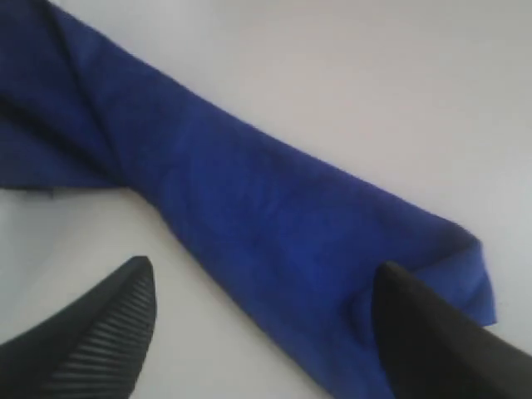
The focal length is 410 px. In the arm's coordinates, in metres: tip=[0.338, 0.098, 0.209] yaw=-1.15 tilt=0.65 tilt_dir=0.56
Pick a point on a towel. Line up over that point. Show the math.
Towel: at (274, 208)
Going straight down, the gripper lands at: (284, 297)
Offset right in the picture ≈ -0.008 m
Offset up in the picture ≈ 0.068 m
Picture right, in the arm's axes = (cos(yaw), sin(yaw)) = (cos(-1.15), sin(-1.15)) = (0.408, -0.913)
Picture up, in the arm's axes = (-sin(yaw), cos(yaw)) = (0.913, 0.408)
Move = offset right × picture right + offset up × picture up = -0.008 × (0.408, -0.913) + 0.068 × (0.913, 0.408) = (0.059, 0.035) m
New position = tip + move = (0.338, 0.098) + (0.059, 0.035) = (0.397, 0.133) m
Length of the move = √(0.059² + 0.035²) = 0.069 m
Lined up before moving (within 0.02 m)? 0.069 ≥ 0.02, so no
